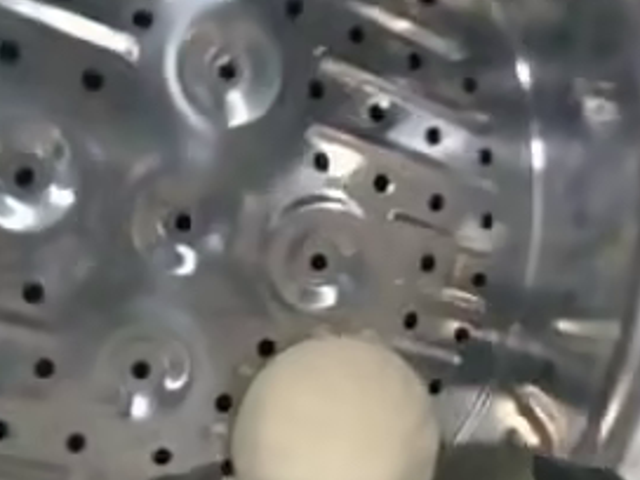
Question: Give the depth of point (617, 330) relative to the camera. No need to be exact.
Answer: About 26 centimeters.

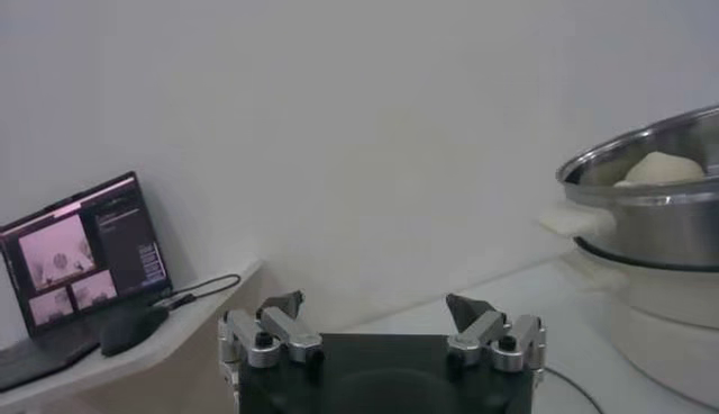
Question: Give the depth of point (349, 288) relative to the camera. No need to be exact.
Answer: About 74 centimeters.

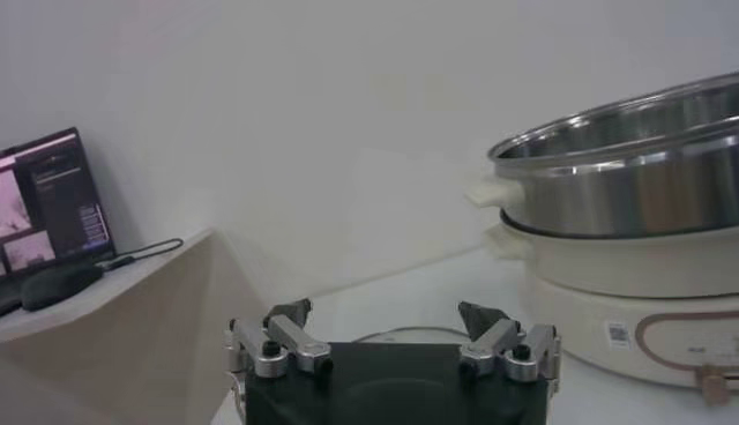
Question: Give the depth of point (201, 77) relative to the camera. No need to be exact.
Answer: About 68 centimeters.

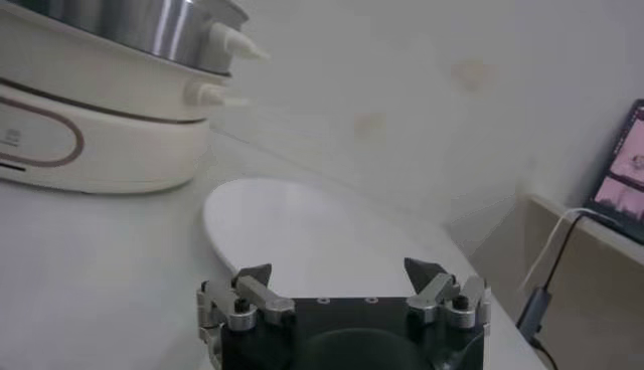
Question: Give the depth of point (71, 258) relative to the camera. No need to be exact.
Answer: About 25 centimeters.

